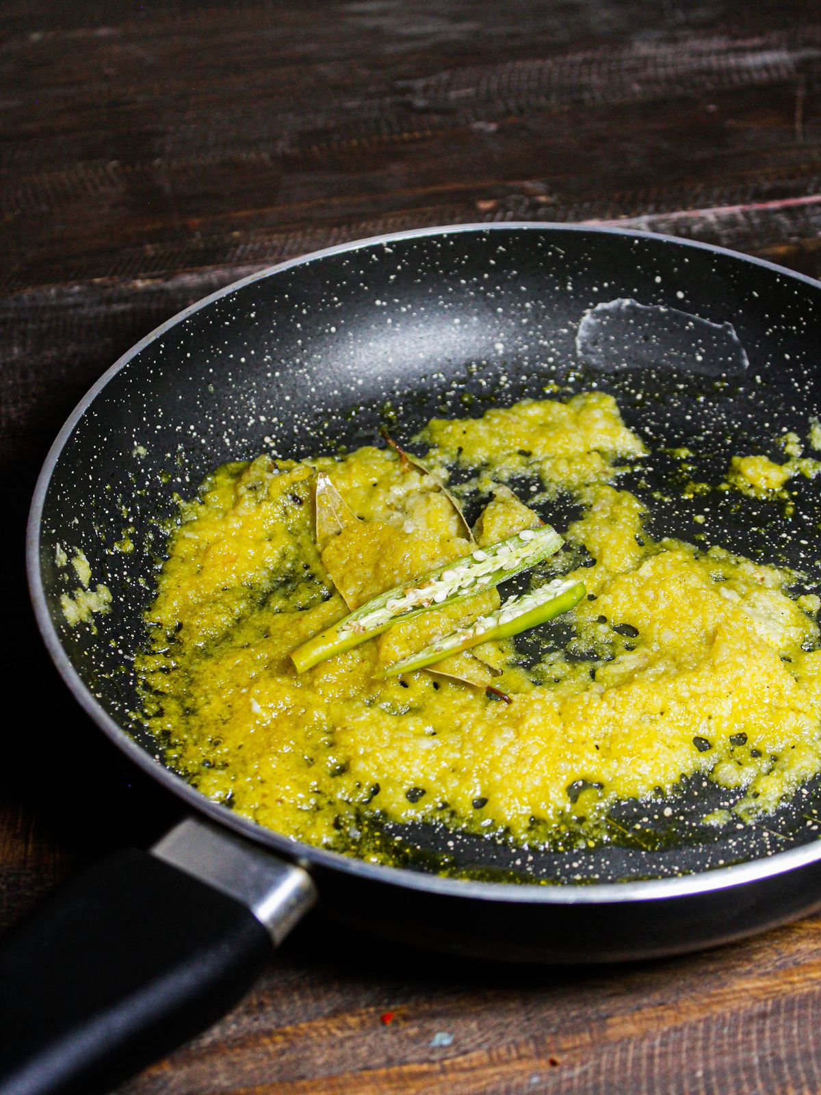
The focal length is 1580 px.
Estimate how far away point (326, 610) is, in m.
0.41
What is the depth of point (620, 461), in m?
0.45
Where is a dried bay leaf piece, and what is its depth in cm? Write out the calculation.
Location: (432, 479)
Edge pixels: (382, 427), (475, 542)
Span in the image = √((475 − 382)² + (542 − 427)²) = 148 px
Real span ≈ 4.1 cm
Distance = focal length × real span / span in the image = 1580 × 4.1 / 148 = 43.8 cm
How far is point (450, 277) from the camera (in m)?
0.48
